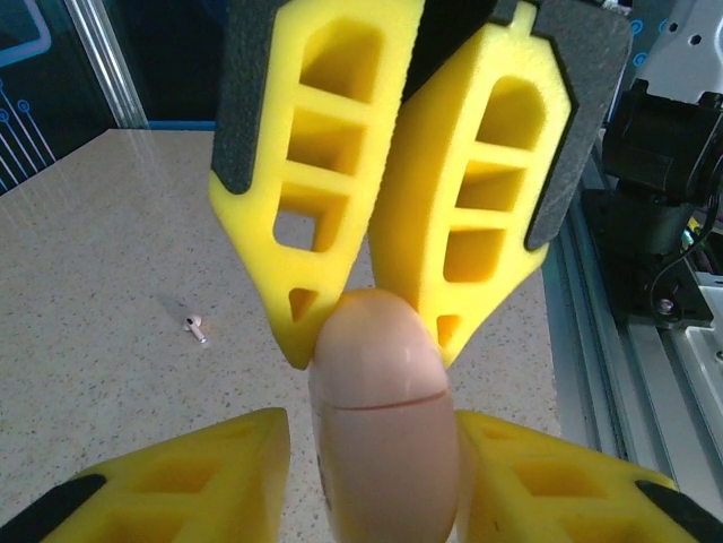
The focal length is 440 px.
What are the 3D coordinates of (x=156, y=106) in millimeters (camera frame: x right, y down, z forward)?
(-375, -299, 798)

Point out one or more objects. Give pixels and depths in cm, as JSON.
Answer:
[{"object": "pale pink charging case", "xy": [379, 420], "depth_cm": 6.7}, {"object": "pale pink earbud", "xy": [194, 328], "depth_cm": 36.9}]

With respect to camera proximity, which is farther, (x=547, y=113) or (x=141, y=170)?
(x=141, y=170)

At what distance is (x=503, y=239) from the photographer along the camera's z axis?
0.079 meters

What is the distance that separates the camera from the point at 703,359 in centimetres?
31.5

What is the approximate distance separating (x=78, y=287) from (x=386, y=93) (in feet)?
1.540

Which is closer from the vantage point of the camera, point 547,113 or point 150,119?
point 547,113

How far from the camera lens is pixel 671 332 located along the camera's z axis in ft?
1.105

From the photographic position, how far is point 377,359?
0.067 meters

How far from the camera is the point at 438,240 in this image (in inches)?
3.00

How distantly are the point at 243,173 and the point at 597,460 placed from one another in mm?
67

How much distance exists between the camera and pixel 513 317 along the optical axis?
361 mm

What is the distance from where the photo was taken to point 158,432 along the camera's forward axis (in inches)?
11.97

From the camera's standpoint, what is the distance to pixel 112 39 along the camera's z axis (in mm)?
721

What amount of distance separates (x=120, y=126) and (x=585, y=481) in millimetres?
920

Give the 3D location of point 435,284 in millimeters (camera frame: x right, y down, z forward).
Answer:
(13, 2, 79)

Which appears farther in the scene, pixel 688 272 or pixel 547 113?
pixel 688 272

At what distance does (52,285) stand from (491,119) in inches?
19.48
